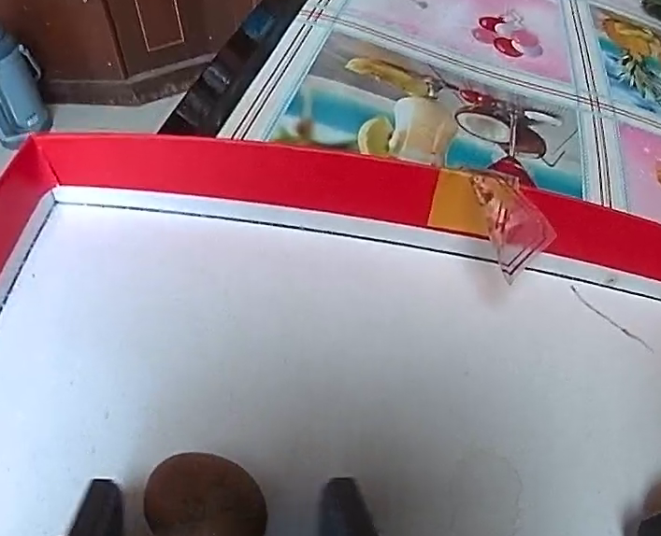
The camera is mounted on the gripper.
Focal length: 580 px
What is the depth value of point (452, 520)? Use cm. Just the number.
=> 12.7
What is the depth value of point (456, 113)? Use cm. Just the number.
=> 24.2
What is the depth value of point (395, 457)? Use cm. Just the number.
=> 13.6
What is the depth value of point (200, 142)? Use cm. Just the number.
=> 16.5
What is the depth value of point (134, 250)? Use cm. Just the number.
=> 16.8
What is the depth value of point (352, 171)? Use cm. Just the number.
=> 16.7
